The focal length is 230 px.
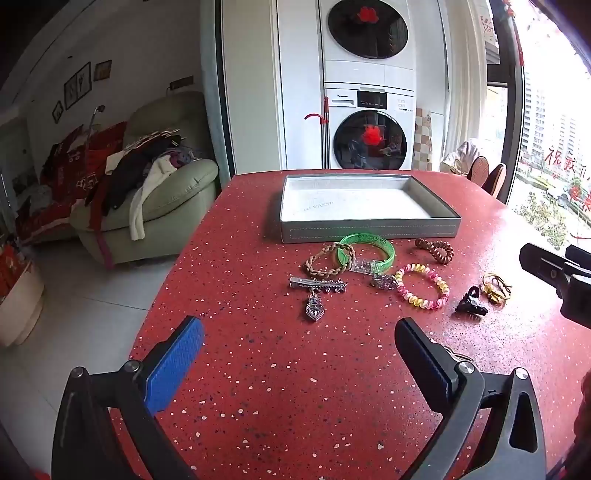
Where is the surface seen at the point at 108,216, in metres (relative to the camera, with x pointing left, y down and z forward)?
(0.970, -0.186, 0.856)

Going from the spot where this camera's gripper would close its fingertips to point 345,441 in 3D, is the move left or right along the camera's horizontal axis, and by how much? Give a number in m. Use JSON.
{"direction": "right", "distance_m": 0.034}

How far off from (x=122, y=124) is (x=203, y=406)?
6.826ft

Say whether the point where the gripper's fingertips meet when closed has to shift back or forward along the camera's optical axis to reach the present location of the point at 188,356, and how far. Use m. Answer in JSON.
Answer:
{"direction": "back", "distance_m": 0.043}

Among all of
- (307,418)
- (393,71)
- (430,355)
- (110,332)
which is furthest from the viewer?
(393,71)

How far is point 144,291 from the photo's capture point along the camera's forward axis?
3.330 feet

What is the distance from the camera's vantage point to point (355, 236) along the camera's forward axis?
308mm

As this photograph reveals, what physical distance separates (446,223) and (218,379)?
0.363 meters

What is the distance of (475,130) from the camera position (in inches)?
35.59

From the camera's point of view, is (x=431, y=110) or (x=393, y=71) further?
(x=431, y=110)

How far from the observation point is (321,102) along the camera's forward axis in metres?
1.150

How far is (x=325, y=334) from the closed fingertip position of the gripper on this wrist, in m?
0.086

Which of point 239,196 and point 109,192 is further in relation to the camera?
point 109,192

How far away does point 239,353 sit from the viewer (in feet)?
0.620

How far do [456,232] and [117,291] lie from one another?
152.3 centimetres

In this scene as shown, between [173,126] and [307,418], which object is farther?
[173,126]

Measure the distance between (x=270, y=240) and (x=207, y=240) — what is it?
0.108m

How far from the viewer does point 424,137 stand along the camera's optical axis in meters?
1.265

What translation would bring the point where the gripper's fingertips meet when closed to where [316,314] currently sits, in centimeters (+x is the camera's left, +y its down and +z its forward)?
(-1.8, 2.5, 8.5)

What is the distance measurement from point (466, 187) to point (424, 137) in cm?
104.2

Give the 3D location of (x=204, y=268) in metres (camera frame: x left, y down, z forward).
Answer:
(0.127, 0.022, 0.293)

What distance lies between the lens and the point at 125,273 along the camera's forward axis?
3.726 feet

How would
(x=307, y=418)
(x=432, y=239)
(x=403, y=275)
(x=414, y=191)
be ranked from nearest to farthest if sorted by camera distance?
(x=307, y=418) < (x=403, y=275) < (x=432, y=239) < (x=414, y=191)

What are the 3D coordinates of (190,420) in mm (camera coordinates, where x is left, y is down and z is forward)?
(88, 137, 132)

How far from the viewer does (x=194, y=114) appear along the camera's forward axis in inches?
48.33

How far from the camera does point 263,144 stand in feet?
3.557

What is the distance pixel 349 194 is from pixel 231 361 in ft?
1.261
